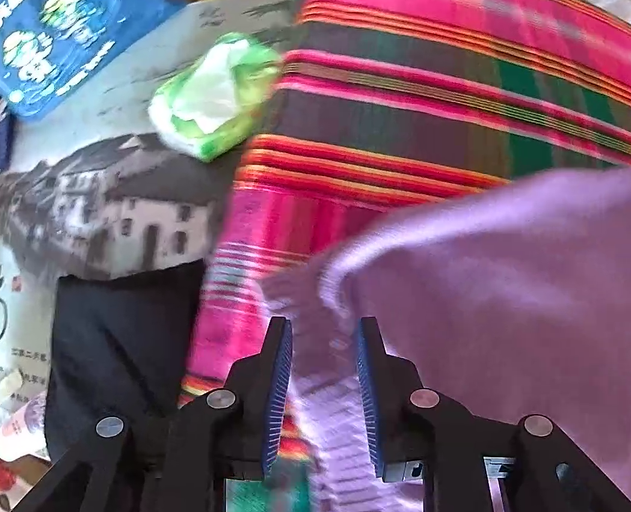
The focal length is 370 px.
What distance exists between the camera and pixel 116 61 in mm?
395

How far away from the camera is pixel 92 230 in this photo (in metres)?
0.319

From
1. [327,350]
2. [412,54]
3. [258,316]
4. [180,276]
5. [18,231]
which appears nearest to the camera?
[327,350]

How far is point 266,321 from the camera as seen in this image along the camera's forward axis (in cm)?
16.9

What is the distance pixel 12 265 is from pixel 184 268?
230 mm

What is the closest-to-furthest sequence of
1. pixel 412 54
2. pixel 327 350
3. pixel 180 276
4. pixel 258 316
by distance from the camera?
pixel 327 350
pixel 258 316
pixel 412 54
pixel 180 276

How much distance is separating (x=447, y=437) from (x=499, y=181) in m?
0.167

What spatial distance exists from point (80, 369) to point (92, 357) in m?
0.018

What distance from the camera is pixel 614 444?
0.406 ft

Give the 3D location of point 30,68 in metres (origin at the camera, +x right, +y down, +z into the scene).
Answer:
(-0.346, -0.217, 0.304)

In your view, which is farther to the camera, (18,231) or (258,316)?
(18,231)

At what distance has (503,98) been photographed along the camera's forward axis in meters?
0.211

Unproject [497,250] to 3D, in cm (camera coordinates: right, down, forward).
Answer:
(8.5, -0.2, 16.0)

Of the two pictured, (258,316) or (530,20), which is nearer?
(258,316)

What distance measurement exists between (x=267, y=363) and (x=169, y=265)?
9.48 inches

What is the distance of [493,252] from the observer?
0.159 m

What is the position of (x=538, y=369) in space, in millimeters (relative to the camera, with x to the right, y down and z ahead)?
(100, 53, 142)

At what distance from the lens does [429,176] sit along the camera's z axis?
0.191 metres

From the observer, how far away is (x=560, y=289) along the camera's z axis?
15.5cm

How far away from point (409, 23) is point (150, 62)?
33.0cm

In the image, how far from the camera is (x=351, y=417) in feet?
0.446

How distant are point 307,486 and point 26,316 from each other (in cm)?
32.8

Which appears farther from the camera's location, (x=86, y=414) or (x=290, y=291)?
(x=86, y=414)
